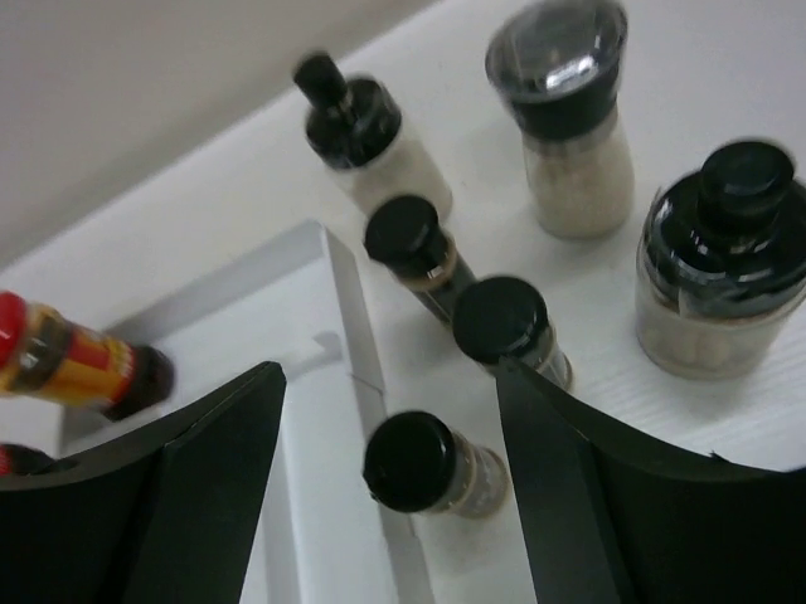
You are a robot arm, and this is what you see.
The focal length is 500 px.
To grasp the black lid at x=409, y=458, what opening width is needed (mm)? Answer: 38 mm.
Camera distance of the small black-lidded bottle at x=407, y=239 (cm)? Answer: 24 cm.
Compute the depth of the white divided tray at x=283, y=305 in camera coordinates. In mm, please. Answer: 401 mm.
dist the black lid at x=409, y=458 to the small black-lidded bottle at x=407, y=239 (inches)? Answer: 4 in.
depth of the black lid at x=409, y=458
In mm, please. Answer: 198 mm.
